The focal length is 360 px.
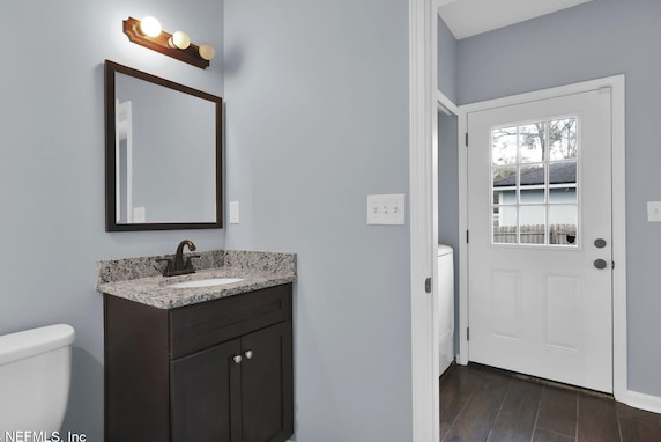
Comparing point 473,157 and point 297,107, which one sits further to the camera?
point 473,157

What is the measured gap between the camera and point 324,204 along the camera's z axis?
1.62 m

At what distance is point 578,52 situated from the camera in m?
2.31

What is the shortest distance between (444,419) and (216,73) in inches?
91.6

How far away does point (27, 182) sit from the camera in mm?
1283

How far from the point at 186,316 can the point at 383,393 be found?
0.84m

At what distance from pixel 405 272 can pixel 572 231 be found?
5.41ft

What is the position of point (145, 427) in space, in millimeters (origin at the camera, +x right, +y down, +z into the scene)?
(-673, 747, 1304)

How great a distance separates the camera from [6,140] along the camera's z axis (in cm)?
123

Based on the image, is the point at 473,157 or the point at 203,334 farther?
the point at 473,157

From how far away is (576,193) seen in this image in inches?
93.2

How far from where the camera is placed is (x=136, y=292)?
1.31 metres

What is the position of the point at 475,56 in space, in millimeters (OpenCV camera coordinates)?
(1119, -1272, 2718)

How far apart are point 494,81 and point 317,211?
1901mm

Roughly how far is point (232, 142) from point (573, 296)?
2383 millimetres

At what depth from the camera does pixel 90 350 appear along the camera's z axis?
145 cm

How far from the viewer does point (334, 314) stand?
160 centimetres

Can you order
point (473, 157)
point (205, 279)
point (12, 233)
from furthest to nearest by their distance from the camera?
point (473, 157), point (205, 279), point (12, 233)

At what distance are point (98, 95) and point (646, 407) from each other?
10.9 ft

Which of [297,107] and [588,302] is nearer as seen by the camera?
[297,107]

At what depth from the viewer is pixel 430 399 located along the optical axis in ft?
4.51

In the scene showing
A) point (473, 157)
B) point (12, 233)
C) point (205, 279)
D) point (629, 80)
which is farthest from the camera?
point (473, 157)

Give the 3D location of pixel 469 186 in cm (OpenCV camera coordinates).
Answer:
(107, -26, 274)
